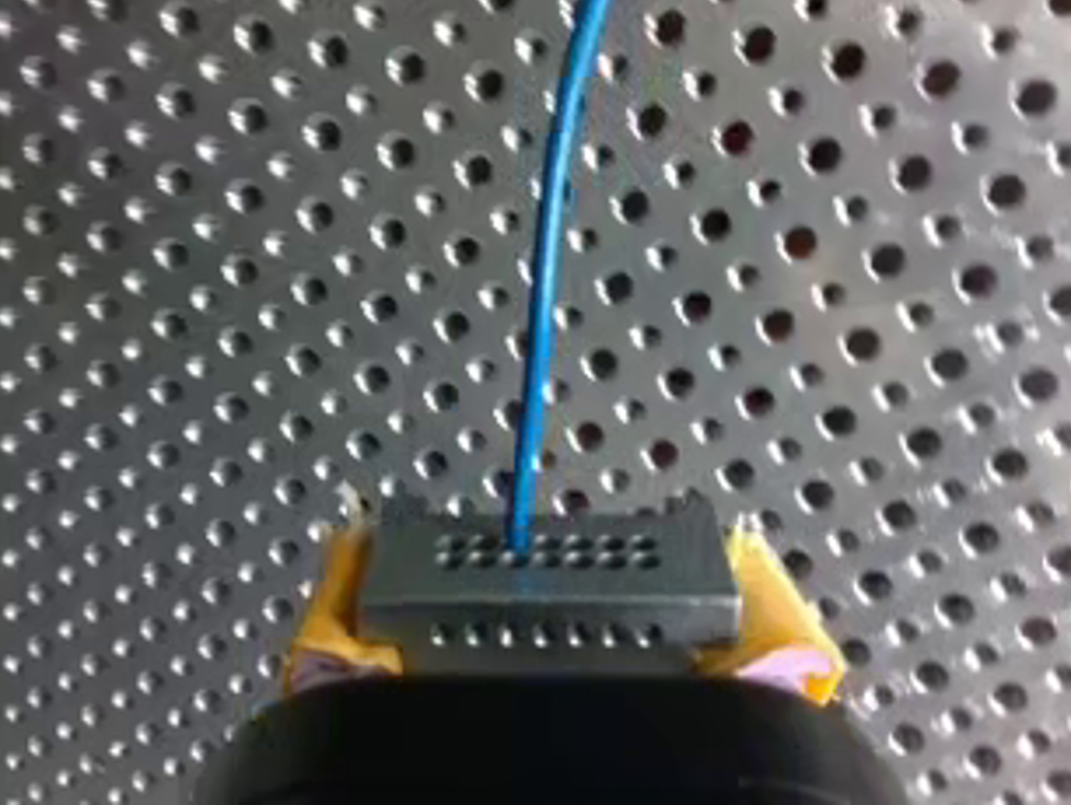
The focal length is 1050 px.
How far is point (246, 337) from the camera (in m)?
0.296
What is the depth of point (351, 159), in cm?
26.7
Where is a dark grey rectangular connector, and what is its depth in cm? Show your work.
Pixel: (617, 596)
Endpoints: (365, 584), (733, 584)
Size in pixels = 733 − 365 = 368 px
Real size ≈ 3.9 cm
Distance = focal length × real size ÷ size in pixels = 1050 × 3.9 ÷ 368 = 11.1 cm
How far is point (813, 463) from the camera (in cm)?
26.4
